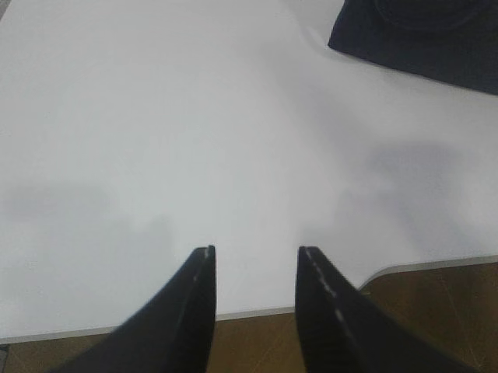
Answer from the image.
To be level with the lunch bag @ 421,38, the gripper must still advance 13.8 in.
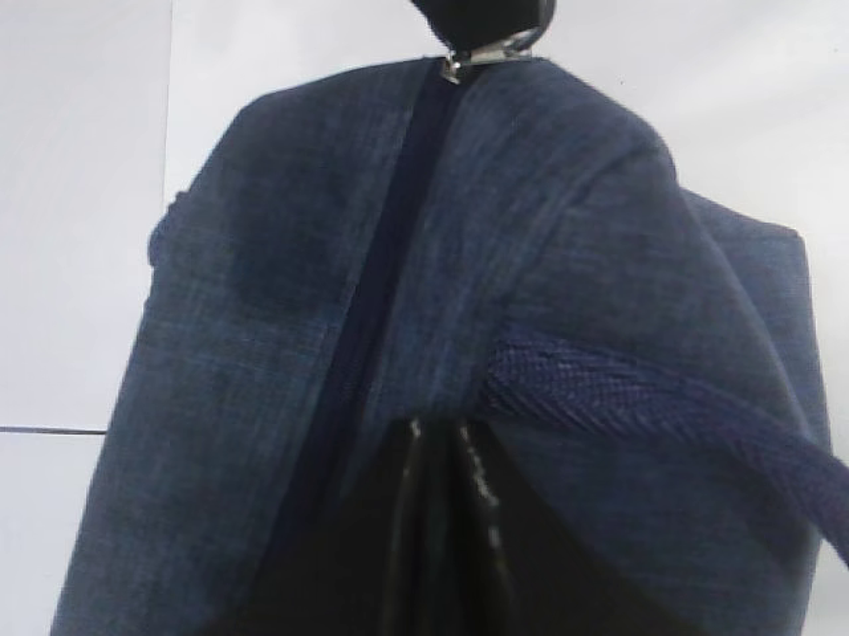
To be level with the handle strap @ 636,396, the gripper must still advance 0.5 in.
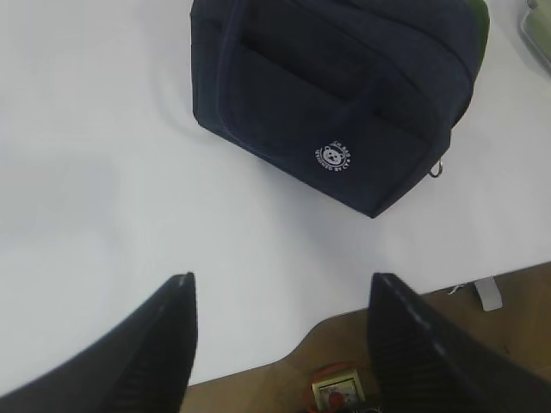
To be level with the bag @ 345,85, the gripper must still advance 9.3 in.
